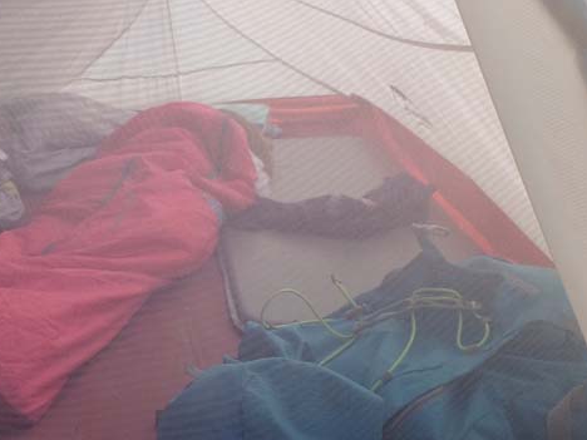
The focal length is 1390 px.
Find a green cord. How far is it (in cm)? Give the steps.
Position in the image: (386, 315)
Opposite edges: (261, 320), (489, 320)
Span in the image = 489 - 261 = 228 px
Real span ≈ 38.0 cm
Depth = focal length · real span / span in the image = 1390 · 38.0 / 228 = 231.7 cm
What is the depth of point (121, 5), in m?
2.526
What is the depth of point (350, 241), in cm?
238.6
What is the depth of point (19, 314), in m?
2.319
